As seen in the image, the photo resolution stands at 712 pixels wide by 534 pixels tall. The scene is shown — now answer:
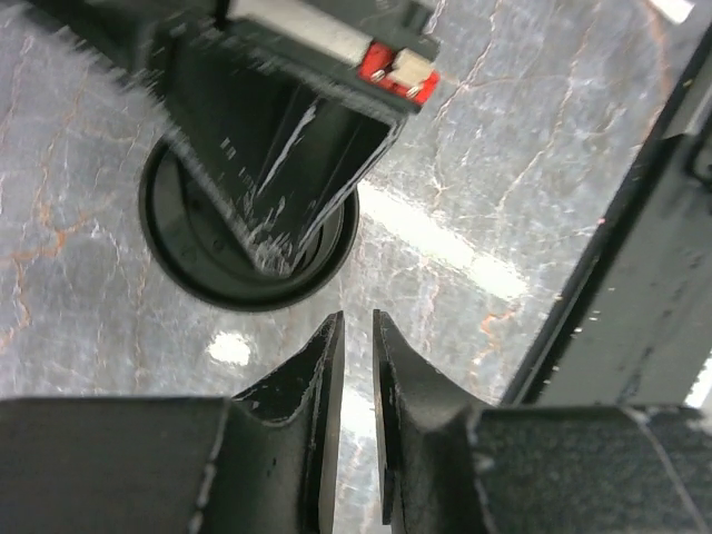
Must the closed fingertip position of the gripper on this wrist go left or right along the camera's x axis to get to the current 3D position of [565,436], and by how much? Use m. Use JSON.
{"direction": "right", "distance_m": 0.017}

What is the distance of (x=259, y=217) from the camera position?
0.453ft

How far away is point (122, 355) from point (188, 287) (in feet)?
0.394

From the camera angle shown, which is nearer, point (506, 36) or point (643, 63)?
point (506, 36)

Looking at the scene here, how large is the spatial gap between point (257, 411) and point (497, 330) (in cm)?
26.0

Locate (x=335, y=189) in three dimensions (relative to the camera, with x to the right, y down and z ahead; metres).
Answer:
(-0.008, -0.025, 0.136)

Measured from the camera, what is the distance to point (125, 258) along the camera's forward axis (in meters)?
0.255

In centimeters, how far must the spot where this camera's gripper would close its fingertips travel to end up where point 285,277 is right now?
3.8

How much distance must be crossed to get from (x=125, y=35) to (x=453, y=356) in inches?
10.32

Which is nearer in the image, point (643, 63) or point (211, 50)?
point (211, 50)

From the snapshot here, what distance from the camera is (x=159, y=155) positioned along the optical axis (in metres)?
0.156

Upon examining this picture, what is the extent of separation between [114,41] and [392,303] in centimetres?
22.3

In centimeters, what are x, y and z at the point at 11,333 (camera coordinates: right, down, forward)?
(-20.0, 3.7, 24.6)

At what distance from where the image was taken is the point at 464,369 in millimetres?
302

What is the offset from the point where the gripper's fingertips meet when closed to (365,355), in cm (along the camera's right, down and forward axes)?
(0.4, 3.9, 13.8)

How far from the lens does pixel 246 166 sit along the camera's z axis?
0.410 ft

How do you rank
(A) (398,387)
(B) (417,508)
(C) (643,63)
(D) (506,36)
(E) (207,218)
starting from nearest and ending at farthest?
(B) (417,508), (A) (398,387), (E) (207,218), (D) (506,36), (C) (643,63)

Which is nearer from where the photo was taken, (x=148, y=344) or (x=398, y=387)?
(x=398, y=387)

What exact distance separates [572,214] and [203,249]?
258 millimetres

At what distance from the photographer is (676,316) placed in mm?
330

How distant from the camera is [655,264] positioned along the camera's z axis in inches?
12.78

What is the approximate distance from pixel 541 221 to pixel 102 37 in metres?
0.282

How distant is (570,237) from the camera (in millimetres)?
311

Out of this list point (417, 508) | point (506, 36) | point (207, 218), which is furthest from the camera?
point (506, 36)

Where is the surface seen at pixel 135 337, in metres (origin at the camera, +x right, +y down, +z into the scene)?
(-0.136, 0.041, 0.259)

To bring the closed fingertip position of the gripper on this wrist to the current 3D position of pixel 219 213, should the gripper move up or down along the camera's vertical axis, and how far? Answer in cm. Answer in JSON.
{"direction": "up", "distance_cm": 3.9}

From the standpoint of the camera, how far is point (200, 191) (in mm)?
159
